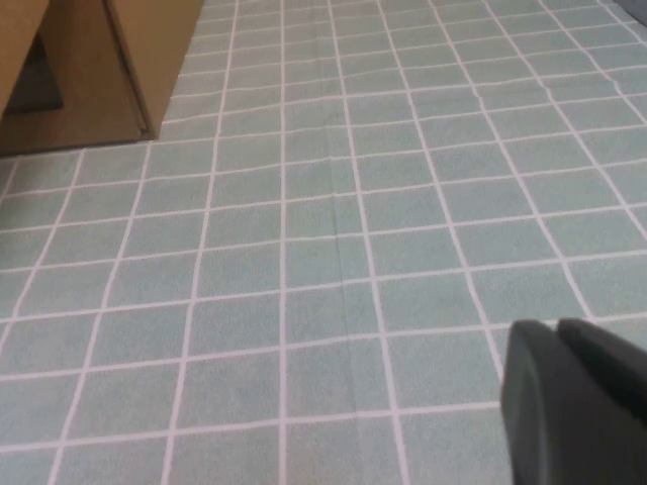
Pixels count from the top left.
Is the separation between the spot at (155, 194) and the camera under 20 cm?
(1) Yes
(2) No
(2)
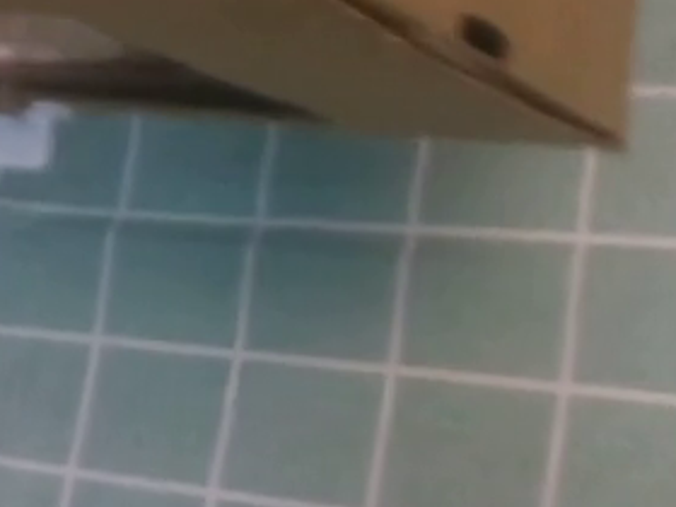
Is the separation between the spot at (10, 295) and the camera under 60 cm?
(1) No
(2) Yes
(2)
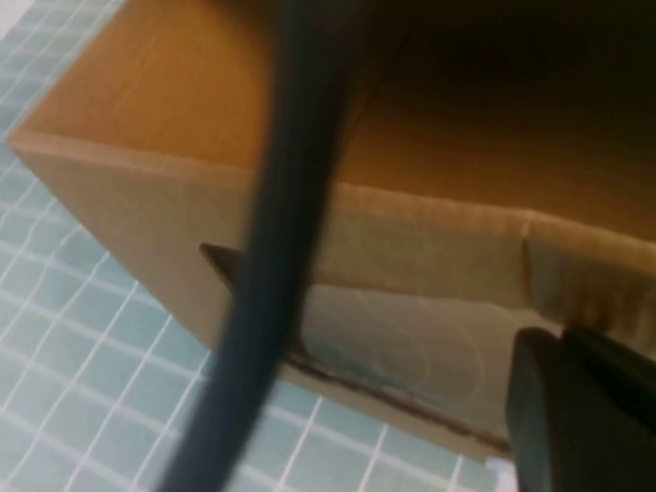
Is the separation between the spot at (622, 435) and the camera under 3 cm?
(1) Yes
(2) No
(2)
